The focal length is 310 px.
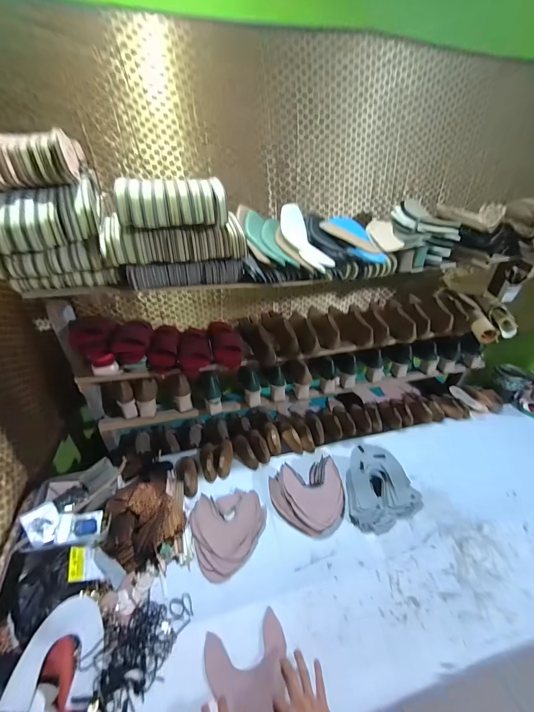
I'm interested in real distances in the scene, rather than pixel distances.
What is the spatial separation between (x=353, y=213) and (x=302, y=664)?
128.7cm

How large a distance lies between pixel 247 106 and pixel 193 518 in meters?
1.19

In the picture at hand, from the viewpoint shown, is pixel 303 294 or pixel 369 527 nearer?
pixel 369 527

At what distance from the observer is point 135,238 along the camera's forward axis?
0.67 m

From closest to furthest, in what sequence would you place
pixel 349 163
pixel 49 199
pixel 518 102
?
pixel 49 199 → pixel 349 163 → pixel 518 102

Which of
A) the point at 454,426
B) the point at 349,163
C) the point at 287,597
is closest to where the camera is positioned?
the point at 287,597

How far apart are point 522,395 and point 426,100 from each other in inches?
45.64

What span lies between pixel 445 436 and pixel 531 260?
0.67 metres

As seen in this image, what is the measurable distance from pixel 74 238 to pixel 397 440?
1.14 meters

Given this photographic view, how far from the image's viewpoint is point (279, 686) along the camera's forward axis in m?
0.59

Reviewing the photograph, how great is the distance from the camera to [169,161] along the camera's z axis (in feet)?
3.02

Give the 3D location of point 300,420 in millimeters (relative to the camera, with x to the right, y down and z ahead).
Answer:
(126, 242, 1138)

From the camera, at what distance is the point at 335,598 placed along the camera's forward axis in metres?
0.71

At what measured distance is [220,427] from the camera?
3.919 ft

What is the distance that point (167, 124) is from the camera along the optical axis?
0.87 meters

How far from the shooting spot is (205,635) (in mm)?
654

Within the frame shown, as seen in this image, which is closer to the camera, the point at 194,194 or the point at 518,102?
the point at 194,194

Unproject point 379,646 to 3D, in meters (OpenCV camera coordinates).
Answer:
(0.237, 0.610, 0.643)

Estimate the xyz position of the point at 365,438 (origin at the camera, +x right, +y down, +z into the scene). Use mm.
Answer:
(354, 297, 1097)

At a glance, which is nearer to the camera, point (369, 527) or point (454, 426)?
point (369, 527)

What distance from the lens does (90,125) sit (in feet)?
2.73

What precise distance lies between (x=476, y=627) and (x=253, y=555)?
513 mm

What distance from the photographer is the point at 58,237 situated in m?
0.64
